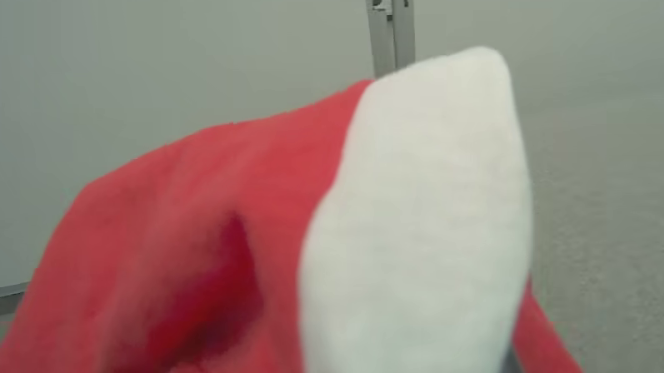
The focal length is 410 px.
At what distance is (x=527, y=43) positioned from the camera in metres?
0.715

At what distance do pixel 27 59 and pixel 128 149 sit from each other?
18.8cm

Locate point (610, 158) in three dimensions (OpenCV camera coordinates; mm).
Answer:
(277, -26, 372)

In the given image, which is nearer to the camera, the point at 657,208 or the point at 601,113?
the point at 657,208

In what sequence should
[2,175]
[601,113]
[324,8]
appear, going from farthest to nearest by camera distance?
[2,175] → [324,8] → [601,113]

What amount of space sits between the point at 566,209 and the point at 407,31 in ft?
1.522

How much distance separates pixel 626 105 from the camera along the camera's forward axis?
0.463 meters

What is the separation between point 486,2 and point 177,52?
52.4cm

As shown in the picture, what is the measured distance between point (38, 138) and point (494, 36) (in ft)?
2.567

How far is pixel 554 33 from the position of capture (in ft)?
2.327

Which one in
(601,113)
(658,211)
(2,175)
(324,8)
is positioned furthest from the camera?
(2,175)

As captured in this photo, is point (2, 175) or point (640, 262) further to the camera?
point (2, 175)

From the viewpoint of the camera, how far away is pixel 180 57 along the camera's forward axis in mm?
659

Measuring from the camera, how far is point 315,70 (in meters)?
0.696

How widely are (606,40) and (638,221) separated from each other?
0.618 meters

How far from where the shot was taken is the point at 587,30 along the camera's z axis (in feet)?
2.336

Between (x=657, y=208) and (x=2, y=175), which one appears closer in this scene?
(x=657, y=208)

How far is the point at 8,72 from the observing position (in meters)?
0.641

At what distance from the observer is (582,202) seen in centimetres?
33.3

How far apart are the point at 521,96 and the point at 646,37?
0.986ft

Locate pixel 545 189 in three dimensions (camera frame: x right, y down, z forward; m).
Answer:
(0.194, 0.004, 0.353)

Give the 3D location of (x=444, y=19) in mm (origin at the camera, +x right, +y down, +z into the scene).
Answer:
(197, -294, 677)

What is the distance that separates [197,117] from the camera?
28.02 inches
